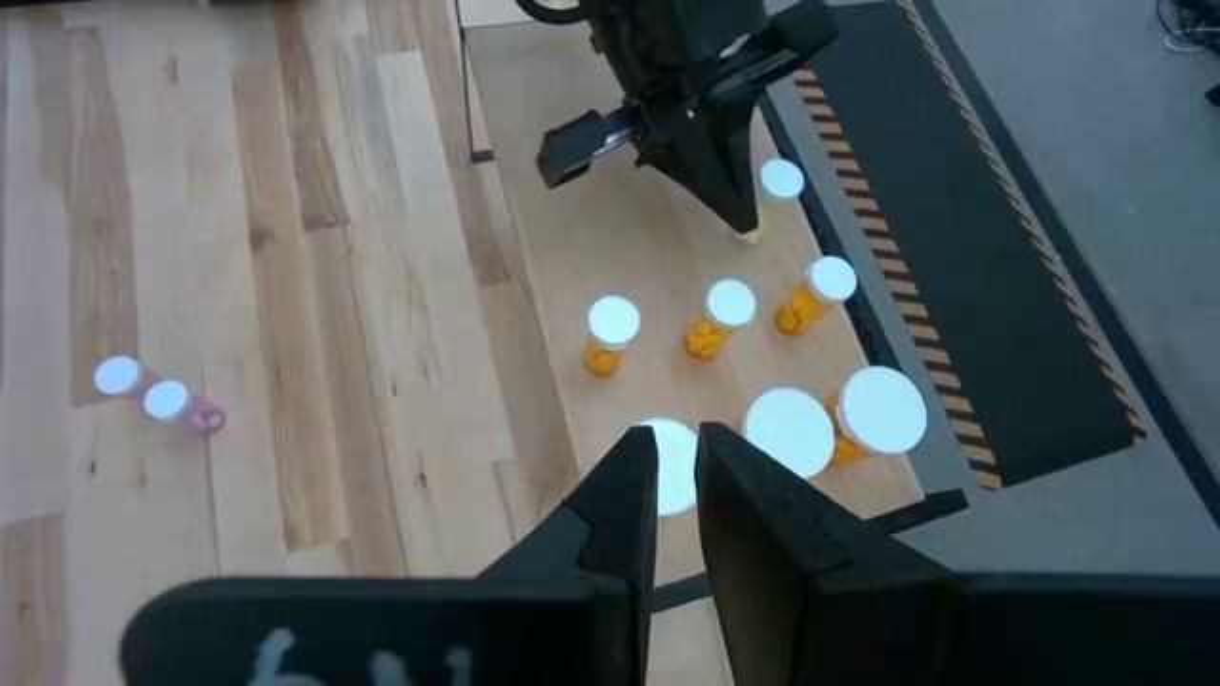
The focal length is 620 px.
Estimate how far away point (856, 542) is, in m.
0.065
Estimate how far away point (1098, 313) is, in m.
1.649
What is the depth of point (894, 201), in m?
1.690
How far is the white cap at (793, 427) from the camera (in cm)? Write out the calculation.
Actual size ≈ 4.5 cm
Opposite edges: (755, 400), (832, 455)
Size in the image = √((832 − 755)² + (455 − 400)²) = 95 px
Depth = focal length × actual size / size in the image = 620 × 4.5 / 95 = 29.4 cm
